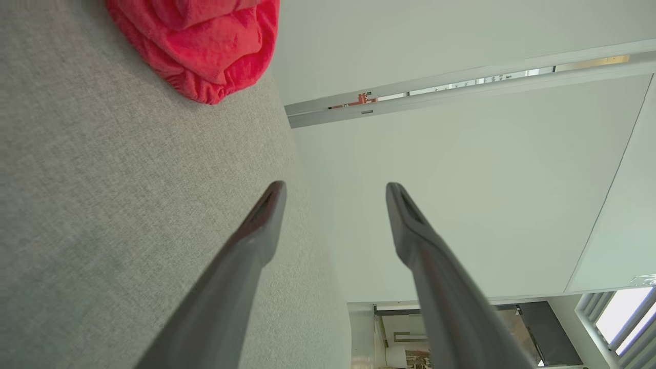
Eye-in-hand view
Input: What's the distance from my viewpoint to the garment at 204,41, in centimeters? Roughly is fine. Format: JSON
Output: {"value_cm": 15}
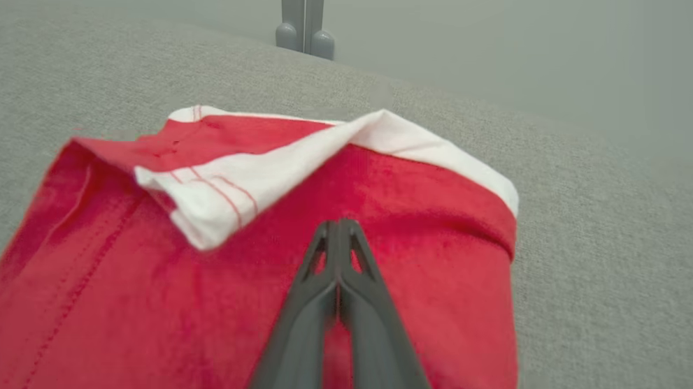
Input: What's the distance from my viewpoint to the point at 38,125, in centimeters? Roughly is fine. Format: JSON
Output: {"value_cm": 19}
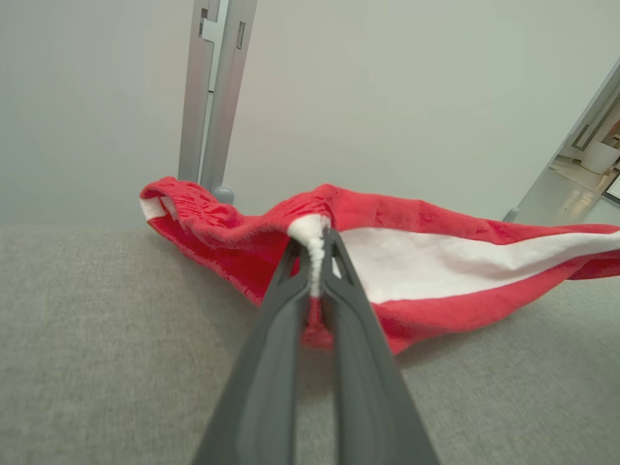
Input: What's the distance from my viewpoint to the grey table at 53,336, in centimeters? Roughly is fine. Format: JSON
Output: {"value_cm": 14}
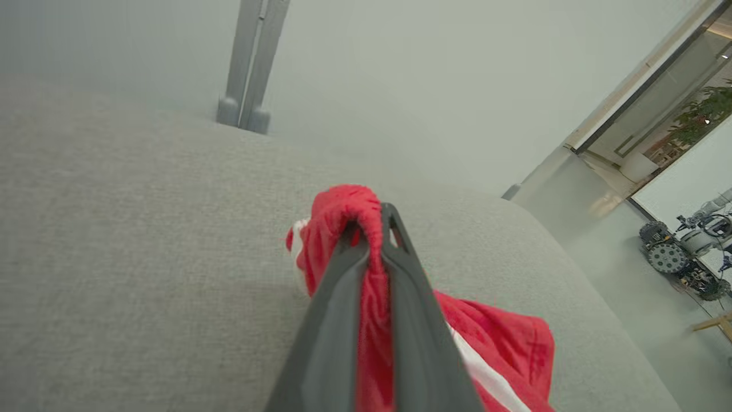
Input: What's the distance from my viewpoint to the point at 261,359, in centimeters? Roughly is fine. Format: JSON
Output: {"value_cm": 16}
